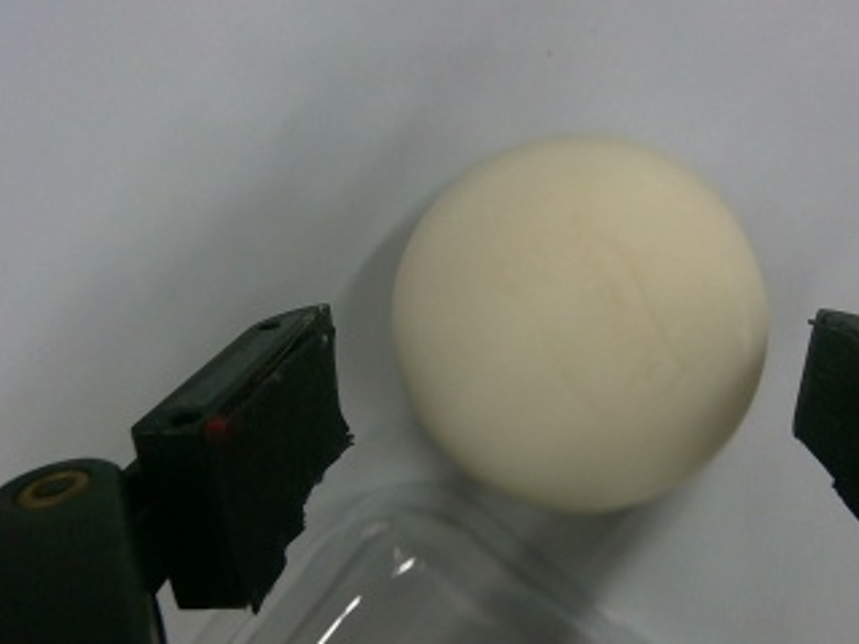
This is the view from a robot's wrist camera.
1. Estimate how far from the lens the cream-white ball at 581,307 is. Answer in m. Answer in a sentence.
The range from the camera to the cream-white ball at 581,307 is 0.095m.
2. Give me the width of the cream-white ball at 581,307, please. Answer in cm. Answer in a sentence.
The breadth of the cream-white ball at 581,307 is about 6.2cm.
